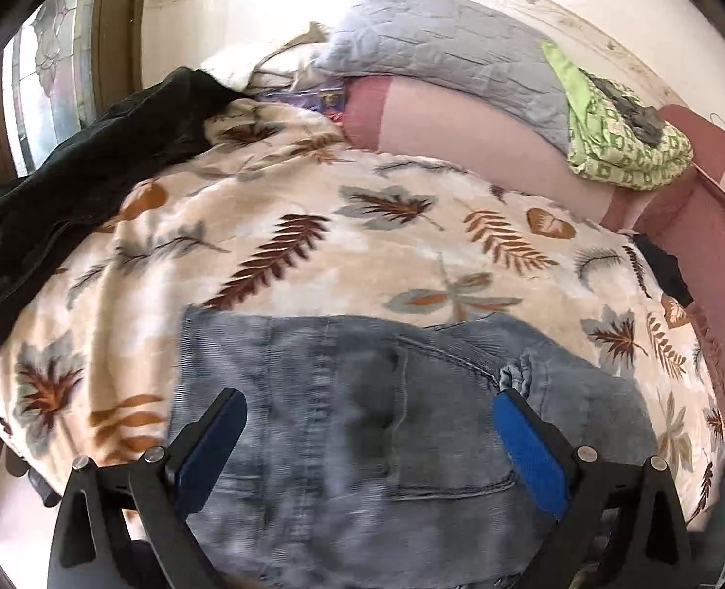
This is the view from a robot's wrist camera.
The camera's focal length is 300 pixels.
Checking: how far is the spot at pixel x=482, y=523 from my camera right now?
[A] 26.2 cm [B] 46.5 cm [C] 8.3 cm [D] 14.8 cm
D
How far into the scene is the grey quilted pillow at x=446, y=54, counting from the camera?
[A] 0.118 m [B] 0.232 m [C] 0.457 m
C
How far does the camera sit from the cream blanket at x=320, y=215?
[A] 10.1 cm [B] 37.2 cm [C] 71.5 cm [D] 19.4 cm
B
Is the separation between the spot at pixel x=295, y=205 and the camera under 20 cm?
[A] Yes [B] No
B
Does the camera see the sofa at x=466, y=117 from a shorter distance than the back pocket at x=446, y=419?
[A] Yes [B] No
B
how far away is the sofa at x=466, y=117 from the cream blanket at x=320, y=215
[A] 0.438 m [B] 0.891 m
A
